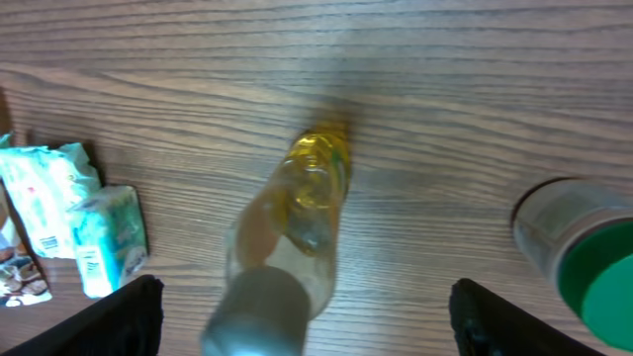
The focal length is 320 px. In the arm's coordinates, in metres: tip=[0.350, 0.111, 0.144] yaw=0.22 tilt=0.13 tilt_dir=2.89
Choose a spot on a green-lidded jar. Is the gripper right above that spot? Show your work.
Green-lidded jar: at (572, 221)
Where the gripper would land: (324, 231)
Offset right in the image ≈ 0.135 m
Offset up in the image ≈ -0.021 m (as if seen from straight overhead; perspective puts the point's pixel above the landing spot)
Image right, in the arm's axes = (cos(yaw), sin(yaw)) = (cos(0.22), sin(0.22)) = (0.976, 0.218)
Image up, in the arm's axes = (-sin(yaw), cos(yaw)) = (-0.218, 0.976)
Move = offset right * image right + offset up * image up = 0.135 * (0.976, 0.218) + (-0.021) * (-0.218, 0.976) = (0.136, 0.009) m
Goal = tip + move = (0.350, 0.111) + (0.136, 0.009) = (0.486, 0.120) m
Distance to move = sqrt(0.136^2 + 0.009^2) = 0.136 m
Lined up (within 0.02 m)? 0.136 >= 0.02, so no
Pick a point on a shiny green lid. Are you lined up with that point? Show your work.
Shiny green lid: at (596, 266)
Where the gripper would land: (324, 231)
Offset right in the image ≈ 0.130 m
Offset up in the image ≈ -0.029 m
Image right, in the arm's axes = (cos(yaw), sin(yaw)) = (cos(0.22), sin(0.22)) = (0.976, 0.218)
Image up, in the arm's axes = (-sin(yaw), cos(yaw)) = (-0.218, 0.976)
Move = offset right * image right + offset up * image up = 0.130 * (0.976, 0.218) + (-0.029) * (-0.218, 0.976) = (0.133, 0.000) m
Goal = tip + move = (0.350, 0.111) + (0.133, 0.000) = (0.483, 0.111) m
Distance to move = sqrt(0.133^2 + 0.000^2) = 0.133 m
Lined up (within 0.02 m)? 0.133 >= 0.02, so no
